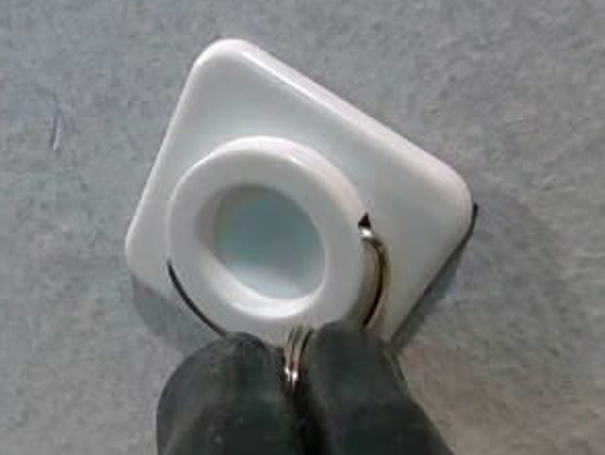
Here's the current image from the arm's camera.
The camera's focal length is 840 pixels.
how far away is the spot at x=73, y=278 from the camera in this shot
It's 13.8 cm away.
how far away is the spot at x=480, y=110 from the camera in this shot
It's 10.1 cm away.
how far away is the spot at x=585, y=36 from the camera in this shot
It's 9.4 cm away.
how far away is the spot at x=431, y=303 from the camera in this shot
It's 11.2 cm away.
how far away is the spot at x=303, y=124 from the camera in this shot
It's 10.6 cm away.
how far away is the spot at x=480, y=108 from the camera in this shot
It's 10.1 cm away.
